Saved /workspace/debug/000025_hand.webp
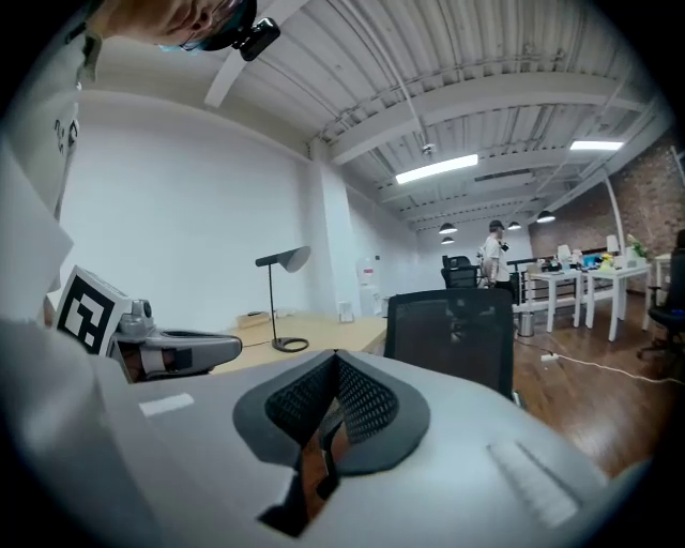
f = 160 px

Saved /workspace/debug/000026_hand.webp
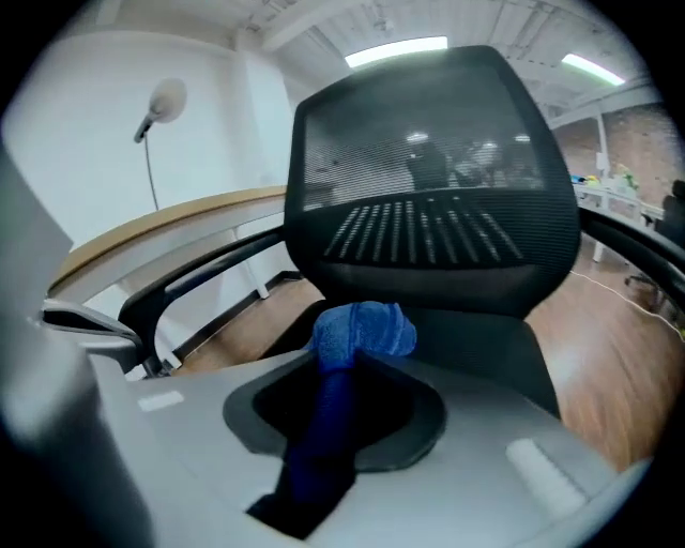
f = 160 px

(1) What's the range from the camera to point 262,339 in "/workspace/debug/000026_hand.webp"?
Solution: About 94.2 cm.
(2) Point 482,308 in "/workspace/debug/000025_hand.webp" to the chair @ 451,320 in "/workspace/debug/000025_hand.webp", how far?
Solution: About 12.1 cm.
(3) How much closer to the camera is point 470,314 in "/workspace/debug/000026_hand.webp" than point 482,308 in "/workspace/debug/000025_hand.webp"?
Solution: 20.1 cm.
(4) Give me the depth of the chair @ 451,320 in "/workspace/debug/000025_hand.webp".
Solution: About 51.4 cm.
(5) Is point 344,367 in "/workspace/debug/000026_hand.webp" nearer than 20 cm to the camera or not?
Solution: Yes.
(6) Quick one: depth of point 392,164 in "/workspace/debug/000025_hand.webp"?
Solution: About 262.0 cm.
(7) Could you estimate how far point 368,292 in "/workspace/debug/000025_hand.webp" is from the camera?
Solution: About 235.6 cm.
